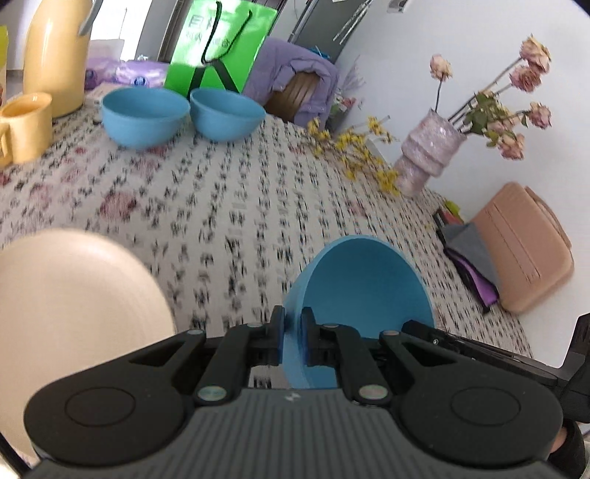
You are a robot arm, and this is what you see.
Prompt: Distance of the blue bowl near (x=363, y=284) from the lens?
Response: I'd say 21.9 centimeters.

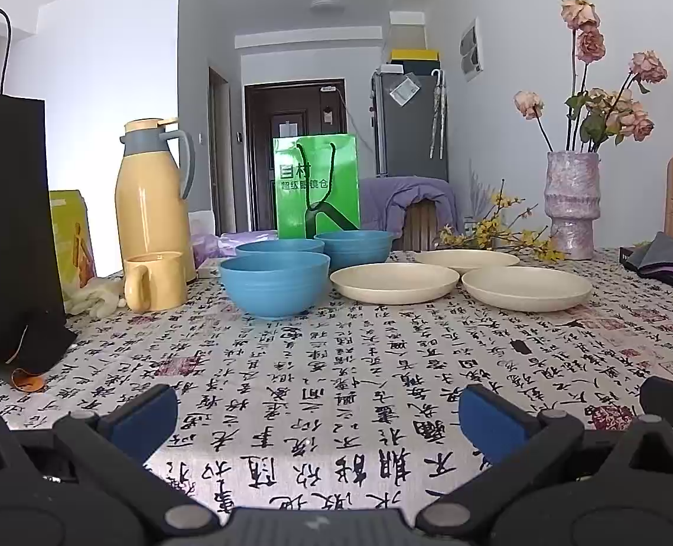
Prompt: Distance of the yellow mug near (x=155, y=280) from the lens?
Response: I'd say 61.2 centimeters.

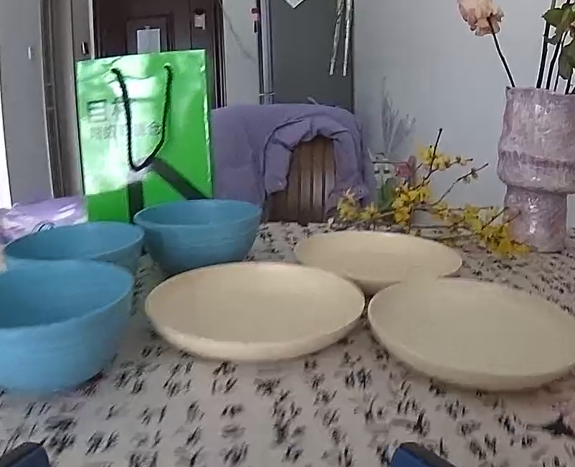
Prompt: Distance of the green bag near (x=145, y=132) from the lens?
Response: I'd say 67.7 centimeters.

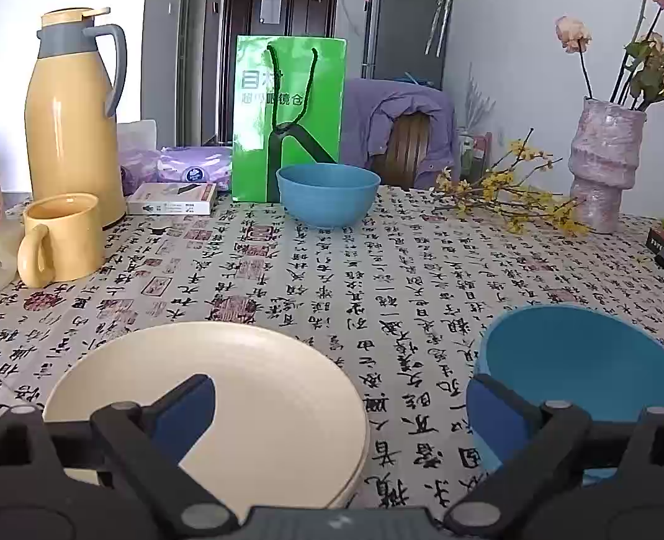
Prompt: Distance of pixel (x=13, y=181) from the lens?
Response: I'd say 277.6 centimeters.

